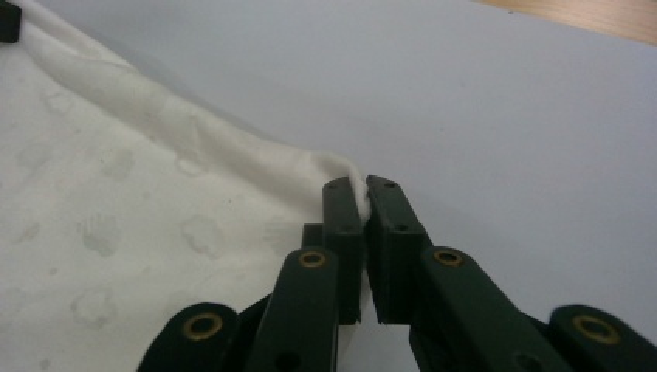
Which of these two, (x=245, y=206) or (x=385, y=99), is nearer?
(x=245, y=206)

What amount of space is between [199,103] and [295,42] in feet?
0.26

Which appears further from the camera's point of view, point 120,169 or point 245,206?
point 120,169

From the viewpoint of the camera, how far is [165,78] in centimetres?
22.2

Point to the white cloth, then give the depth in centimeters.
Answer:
[155,225], 14.8 centimeters

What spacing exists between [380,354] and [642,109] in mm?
192

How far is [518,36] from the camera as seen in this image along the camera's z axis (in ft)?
0.73

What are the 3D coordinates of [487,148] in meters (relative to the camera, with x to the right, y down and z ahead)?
(0.083, -0.019, 0.174)

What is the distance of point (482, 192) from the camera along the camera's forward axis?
15.9cm

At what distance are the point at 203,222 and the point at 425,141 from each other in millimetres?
117

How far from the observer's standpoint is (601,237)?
0.471ft

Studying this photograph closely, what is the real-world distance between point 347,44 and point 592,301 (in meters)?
0.19

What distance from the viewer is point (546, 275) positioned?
13.6cm

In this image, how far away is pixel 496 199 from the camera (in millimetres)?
157

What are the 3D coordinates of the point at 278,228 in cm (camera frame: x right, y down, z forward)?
(-2.0, 1.7, 13.6)

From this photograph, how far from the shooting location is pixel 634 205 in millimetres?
151

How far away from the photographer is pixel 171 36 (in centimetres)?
24.9

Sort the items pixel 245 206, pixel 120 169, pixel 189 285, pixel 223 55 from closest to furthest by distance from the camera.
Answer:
pixel 189 285 → pixel 245 206 → pixel 120 169 → pixel 223 55
